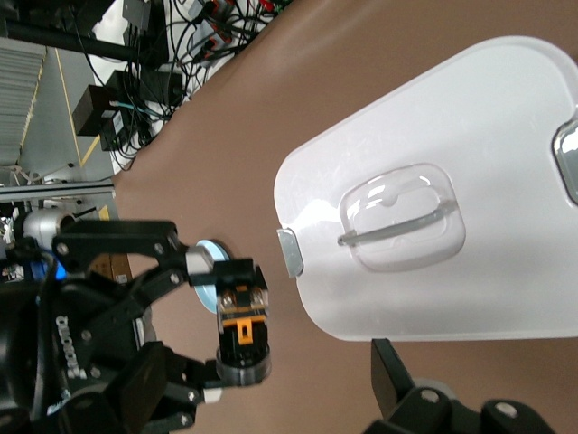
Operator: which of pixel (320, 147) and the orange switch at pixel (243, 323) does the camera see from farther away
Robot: pixel (320, 147)
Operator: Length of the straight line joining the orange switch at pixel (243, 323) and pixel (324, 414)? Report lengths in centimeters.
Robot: 56.7
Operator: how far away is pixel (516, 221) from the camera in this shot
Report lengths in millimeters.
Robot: 272
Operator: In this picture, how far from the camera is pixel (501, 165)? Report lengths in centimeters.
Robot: 27.5
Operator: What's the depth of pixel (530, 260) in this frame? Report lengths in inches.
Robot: 10.6
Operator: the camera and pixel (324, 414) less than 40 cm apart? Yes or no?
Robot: no
